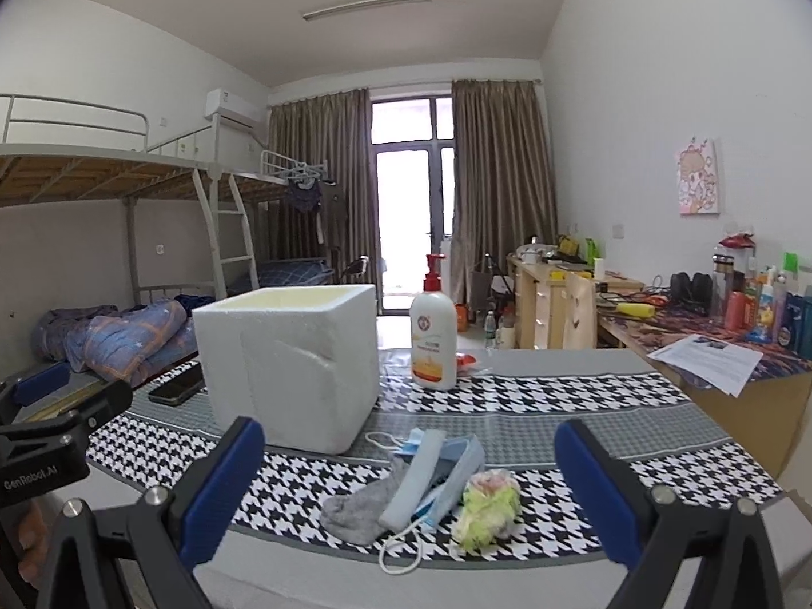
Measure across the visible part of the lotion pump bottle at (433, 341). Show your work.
Physical span ≈ 19.2 cm
Opposite edges: (431, 254), (435, 389)
Apparent span = sqrt((435 - 431)^2 + (389 - 254)^2) = 135 px
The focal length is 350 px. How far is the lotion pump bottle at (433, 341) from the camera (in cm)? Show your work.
Depth = focal length * physical span / apparent span = 350 * 19.2 / 135 = 49.8 cm
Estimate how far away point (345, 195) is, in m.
3.682
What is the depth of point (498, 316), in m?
2.987
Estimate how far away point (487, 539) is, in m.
0.213
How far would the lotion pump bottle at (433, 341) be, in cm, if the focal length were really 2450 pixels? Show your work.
Depth = focal length * physical span / apparent span = 2450 * 19.2 / 135 = 348.4 cm
